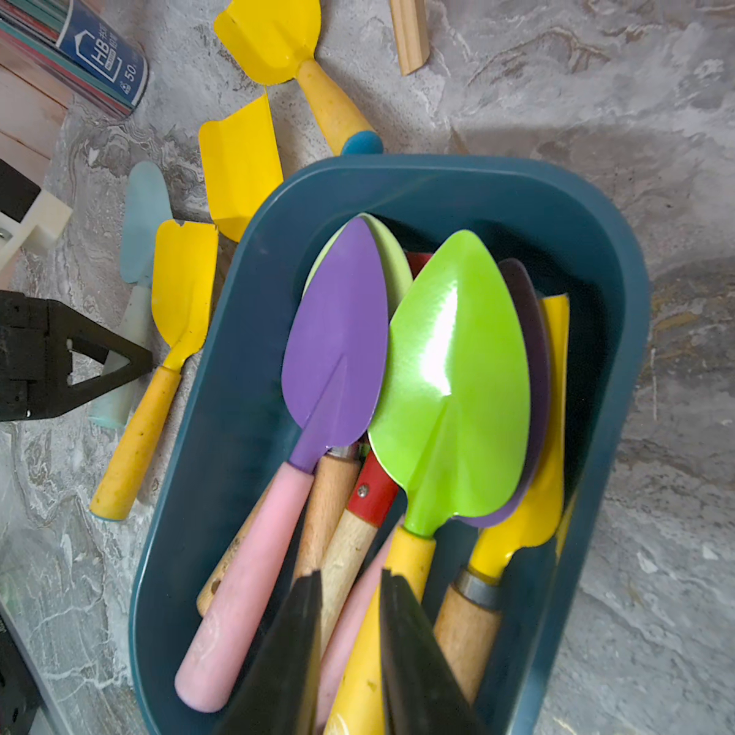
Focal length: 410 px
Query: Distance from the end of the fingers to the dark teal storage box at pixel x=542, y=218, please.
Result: 13.0 cm
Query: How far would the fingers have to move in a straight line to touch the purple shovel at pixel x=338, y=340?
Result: 12.1 cm
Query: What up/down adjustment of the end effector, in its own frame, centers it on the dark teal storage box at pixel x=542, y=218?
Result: up: 6.5 cm
